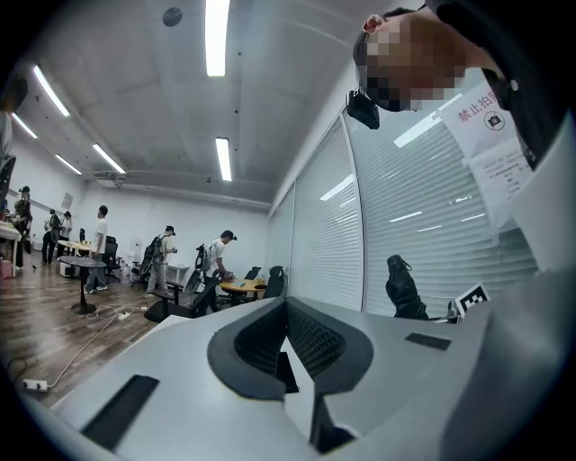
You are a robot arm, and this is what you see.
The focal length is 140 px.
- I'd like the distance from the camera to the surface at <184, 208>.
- I'd estimate 11.2 ft.
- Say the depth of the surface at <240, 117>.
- Close to 6.5 ft.
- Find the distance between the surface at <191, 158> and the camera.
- 9.7 ft or so.
